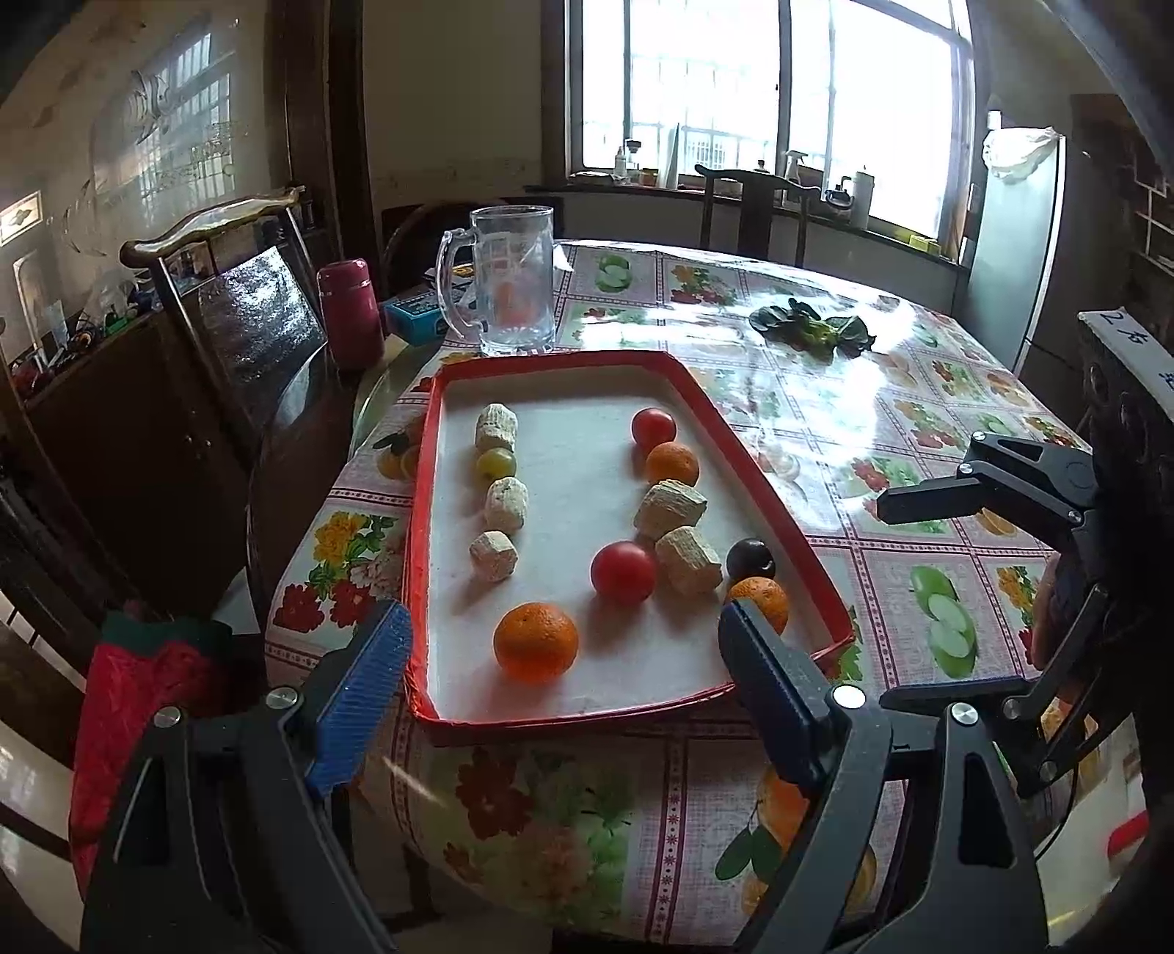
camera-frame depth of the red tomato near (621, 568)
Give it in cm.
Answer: Its depth is about 21.3 centimeters.
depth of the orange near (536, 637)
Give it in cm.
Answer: Its depth is about 17.9 centimeters.
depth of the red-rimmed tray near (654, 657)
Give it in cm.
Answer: Its depth is about 20.4 centimeters.
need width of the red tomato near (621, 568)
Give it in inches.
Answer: About 1.3 inches across.
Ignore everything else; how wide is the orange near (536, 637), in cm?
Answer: Probably around 3.6 centimeters.
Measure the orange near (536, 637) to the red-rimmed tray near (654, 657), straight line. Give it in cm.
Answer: Just about 6.4 centimeters.
